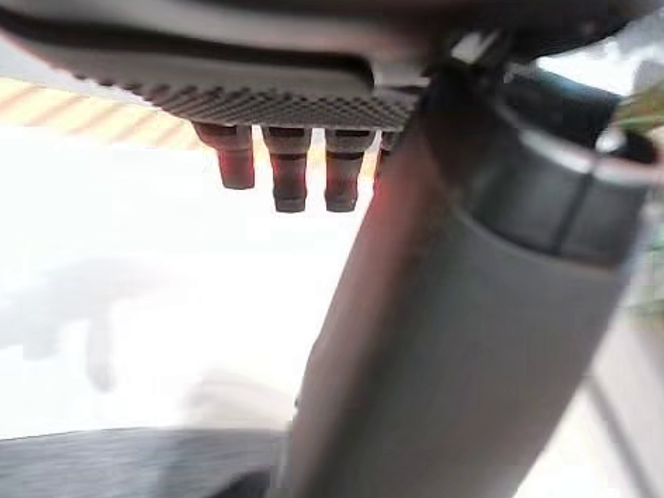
the point at 352,134 observed depth: 0.108 m
lens-to-point at 486,142 distance: 0.048 m
shallower of the point at 225,118 and the point at 573,135: the point at 573,135
